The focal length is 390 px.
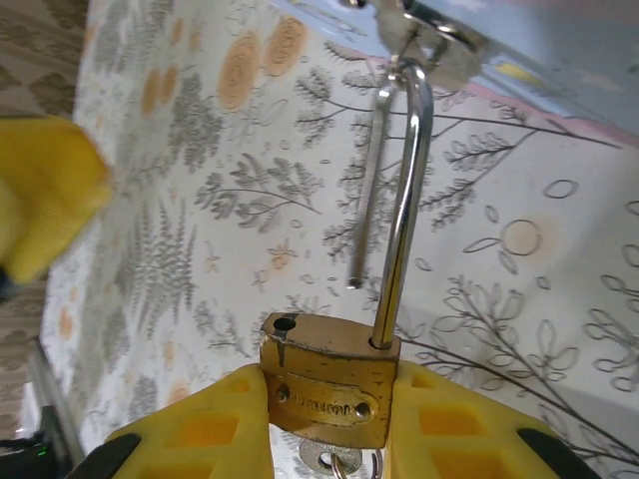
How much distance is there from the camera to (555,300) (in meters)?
0.086

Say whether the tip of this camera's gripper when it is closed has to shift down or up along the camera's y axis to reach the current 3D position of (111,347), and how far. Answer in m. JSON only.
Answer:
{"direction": "down", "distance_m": 0.055}

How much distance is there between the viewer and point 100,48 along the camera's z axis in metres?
0.489

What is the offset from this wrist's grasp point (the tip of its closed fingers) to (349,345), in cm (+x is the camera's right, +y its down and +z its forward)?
(0.4, -1.4, -1.3)

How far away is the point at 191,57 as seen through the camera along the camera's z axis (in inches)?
10.22

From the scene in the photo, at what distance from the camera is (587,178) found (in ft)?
0.276

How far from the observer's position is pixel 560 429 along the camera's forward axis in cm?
8.3

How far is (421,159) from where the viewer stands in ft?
0.226

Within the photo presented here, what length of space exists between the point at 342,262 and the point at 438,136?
0.052 metres

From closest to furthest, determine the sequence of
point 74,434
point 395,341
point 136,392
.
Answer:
1. point 395,341
2. point 136,392
3. point 74,434

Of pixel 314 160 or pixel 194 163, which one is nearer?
pixel 314 160

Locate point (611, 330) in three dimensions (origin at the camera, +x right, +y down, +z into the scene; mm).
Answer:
(59, 19, 78)

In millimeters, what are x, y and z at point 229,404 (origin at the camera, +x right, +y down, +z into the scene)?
(-18, 31, 73)

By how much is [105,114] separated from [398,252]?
1.509 ft

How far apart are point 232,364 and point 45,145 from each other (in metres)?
0.118

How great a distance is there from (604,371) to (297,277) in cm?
10.2

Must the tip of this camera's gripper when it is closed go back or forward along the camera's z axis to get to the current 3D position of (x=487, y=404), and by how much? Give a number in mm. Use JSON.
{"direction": "back", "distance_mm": 23}

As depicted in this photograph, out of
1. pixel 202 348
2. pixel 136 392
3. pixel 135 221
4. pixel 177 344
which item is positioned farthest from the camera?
pixel 135 221

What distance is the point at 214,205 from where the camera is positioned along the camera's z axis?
8.37 inches

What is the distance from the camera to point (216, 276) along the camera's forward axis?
0.202 meters

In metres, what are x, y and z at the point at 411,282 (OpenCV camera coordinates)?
(0.026, 0.013, 0.115)

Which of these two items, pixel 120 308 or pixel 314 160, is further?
pixel 120 308

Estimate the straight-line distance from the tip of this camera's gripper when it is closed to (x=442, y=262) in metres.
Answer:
0.046

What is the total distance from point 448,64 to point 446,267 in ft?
0.178

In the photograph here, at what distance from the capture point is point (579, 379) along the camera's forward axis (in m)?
0.081

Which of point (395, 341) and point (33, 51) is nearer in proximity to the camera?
point (395, 341)

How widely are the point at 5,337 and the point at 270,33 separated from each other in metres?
0.701
